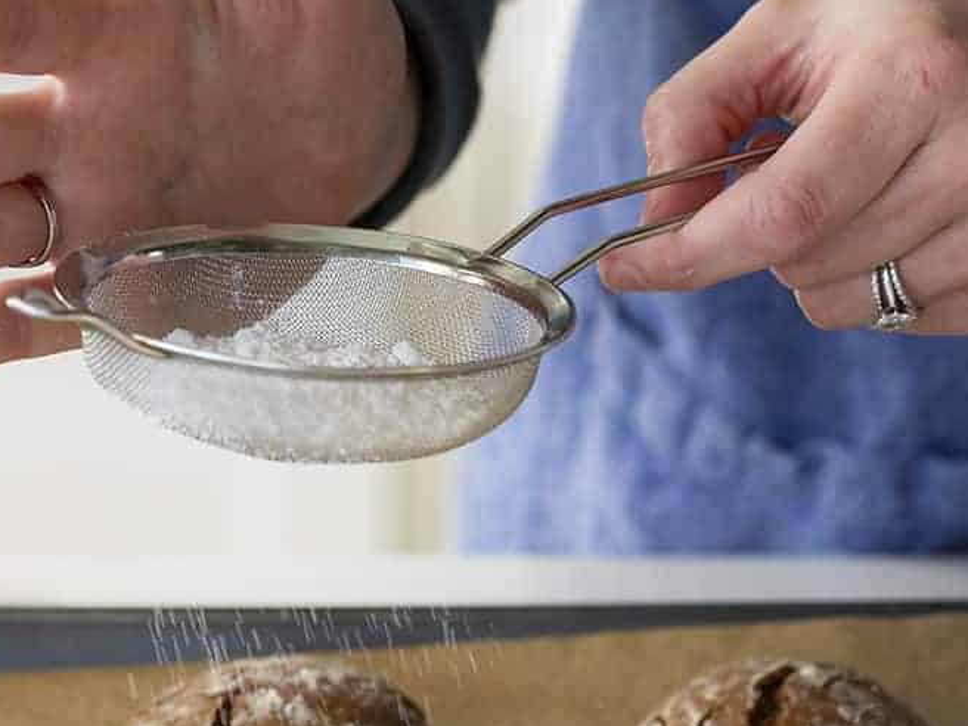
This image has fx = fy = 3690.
Query: What's the distance from my viewpoint to the sieve metal rim? No need to be exact. Write numbers in words.
Result: Eighty-seven centimetres.
Query: Tell me the distance from the viewpoint to the surface at [837, 427]. No need to be exact. Write numbers in words.
Result: One hundred six centimetres.
Query: Depth to the surface at [27, 678], please. No need to be exact. Write numbers in words.
Result: Ninety-six centimetres.
Query: Please tell me the depth of the surface at [725, 576] as seen from the camera. No need to be exact. Write numbers in words.
Result: One hundred three centimetres.
Query: I'm wondering how far the surface at [27, 678] is from the sieve metal rim seen at [310, 244]. No need to be exact. Write numbers in words.
Result: Sixteen centimetres.
Query: How far away does the surface at [725, 455] sit from the point where this was shot? No need to be exact. Write numbers in words.
Result: One hundred six centimetres.
